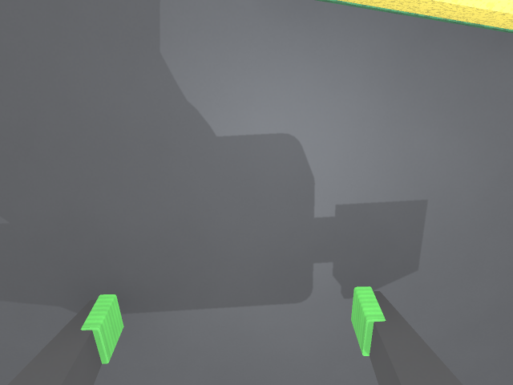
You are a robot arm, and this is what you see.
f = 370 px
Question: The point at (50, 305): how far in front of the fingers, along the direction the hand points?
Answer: 7 mm or so.

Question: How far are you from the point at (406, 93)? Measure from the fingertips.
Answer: About 100 mm from the point at (406, 93).

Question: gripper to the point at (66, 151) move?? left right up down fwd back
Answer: Move 59 mm left, 60 mm up and 12 mm forward.

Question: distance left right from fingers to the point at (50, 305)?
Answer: About 76 mm left, I think.

